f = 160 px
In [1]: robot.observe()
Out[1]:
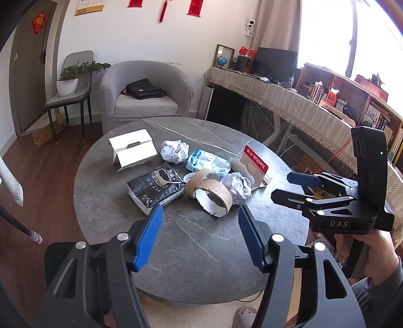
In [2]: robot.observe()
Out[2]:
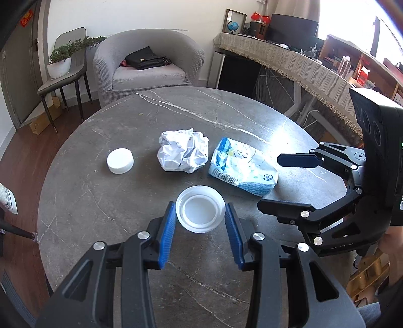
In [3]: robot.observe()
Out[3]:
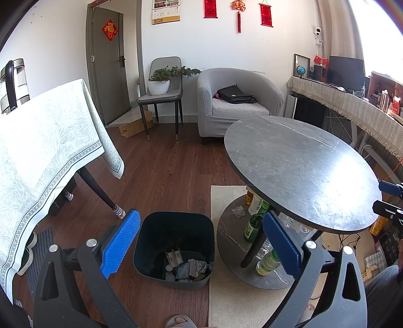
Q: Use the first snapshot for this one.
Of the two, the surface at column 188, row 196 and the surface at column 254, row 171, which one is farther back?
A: The surface at column 254, row 171
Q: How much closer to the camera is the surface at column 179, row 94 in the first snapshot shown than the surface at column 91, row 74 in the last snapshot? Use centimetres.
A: 36.8 cm
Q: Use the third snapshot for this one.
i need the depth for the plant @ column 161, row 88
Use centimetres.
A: About 130.5 cm
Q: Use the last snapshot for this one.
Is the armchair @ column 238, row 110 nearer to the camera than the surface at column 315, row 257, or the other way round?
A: The surface at column 315, row 257
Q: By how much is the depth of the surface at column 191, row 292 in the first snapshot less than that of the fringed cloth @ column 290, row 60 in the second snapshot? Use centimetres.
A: 51.5 cm
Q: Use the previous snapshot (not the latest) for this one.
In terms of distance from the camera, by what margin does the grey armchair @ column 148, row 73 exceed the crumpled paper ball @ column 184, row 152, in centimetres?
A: About 66.0 cm
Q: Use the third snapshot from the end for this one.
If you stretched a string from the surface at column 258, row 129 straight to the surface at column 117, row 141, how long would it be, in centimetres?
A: About 162.2 cm
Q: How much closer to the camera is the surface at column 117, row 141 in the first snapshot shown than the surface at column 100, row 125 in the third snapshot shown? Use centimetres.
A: 24.2 cm
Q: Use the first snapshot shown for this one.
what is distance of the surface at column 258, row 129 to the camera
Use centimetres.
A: About 159.8 cm
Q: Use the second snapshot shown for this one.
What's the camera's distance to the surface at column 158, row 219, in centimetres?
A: About 9.8 cm
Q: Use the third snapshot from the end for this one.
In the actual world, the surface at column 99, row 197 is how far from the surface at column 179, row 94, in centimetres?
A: About 109.8 cm
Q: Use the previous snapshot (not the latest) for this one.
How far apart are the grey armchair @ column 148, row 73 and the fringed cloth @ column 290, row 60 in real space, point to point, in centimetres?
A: About 87.0 cm
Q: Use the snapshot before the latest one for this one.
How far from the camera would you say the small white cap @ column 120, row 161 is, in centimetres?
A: About 15.2 cm
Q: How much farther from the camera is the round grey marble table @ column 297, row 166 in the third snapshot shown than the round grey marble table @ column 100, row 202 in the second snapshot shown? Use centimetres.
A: 13.9 cm
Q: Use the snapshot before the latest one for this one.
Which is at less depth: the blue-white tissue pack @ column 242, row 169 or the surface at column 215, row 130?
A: The blue-white tissue pack @ column 242, row 169
